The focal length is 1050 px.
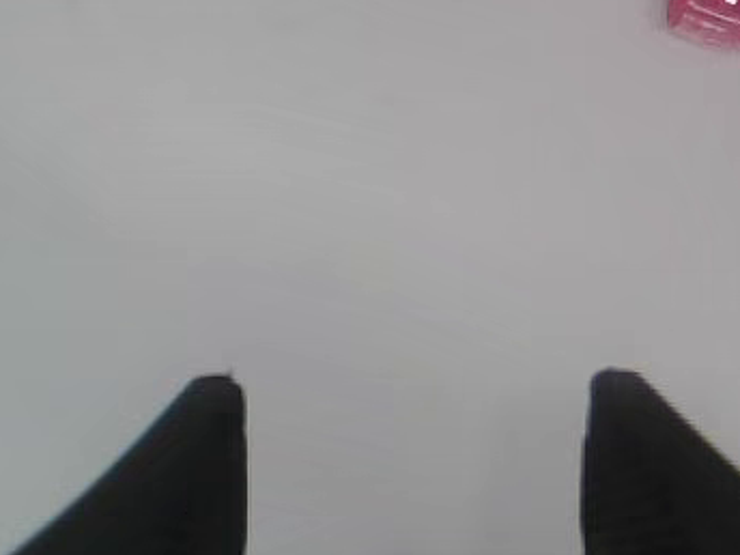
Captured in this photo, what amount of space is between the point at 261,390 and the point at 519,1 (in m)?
0.180

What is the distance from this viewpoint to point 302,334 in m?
0.408

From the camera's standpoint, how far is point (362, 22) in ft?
1.317

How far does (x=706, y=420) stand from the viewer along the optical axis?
0.413 metres

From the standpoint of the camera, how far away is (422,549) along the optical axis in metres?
0.414

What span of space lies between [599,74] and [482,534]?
0.597ft

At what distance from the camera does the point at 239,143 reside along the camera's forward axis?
403mm

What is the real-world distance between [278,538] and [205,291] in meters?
0.097

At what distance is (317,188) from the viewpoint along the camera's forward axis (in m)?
0.404

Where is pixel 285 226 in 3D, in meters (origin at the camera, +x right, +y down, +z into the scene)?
(-0.033, -0.019, 0.405)

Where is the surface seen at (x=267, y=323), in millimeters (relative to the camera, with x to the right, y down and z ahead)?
(-39, 17, 407)

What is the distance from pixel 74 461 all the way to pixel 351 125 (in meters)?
0.163

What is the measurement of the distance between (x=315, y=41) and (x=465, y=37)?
58mm

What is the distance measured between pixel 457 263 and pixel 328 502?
10.2 centimetres

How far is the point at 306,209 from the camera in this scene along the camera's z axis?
40.5cm

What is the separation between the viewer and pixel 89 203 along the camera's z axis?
1.321ft

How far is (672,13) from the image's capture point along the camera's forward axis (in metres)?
0.399

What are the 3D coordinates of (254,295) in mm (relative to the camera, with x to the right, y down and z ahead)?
(-44, 7, 406)
